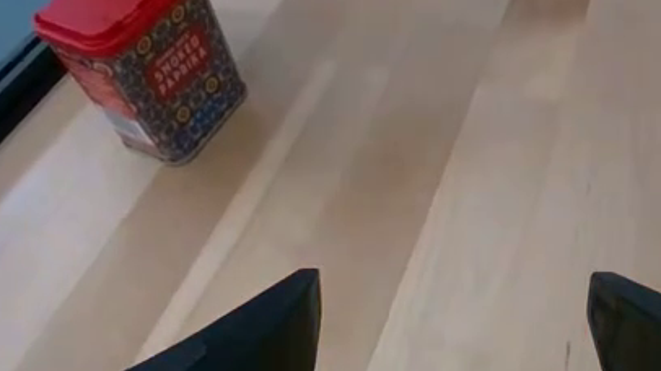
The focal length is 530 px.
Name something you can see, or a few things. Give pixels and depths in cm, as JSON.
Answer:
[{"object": "red spice tin", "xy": [145, 52], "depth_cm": 24.3}]

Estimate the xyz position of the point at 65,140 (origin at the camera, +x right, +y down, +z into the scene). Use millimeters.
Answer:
(-145, -24, 311)

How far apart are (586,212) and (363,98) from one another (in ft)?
0.434

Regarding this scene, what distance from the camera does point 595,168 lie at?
24.5 cm

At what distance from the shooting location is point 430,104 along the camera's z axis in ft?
0.934

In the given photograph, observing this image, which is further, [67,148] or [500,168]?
[67,148]

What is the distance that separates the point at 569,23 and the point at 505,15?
0.125ft

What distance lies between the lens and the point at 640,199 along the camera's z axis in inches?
9.12

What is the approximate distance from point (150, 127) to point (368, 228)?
115 millimetres

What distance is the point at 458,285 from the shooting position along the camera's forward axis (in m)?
0.224

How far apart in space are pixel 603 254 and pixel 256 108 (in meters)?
0.195

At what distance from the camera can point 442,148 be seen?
0.875 ft

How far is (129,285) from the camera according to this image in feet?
0.825

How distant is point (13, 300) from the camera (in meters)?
0.257

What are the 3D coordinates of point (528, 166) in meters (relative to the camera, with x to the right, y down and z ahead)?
(0.098, -0.009, 0.252)

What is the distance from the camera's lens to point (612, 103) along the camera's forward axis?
0.266 meters

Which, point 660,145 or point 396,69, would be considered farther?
point 396,69

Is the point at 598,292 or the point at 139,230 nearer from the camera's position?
the point at 598,292
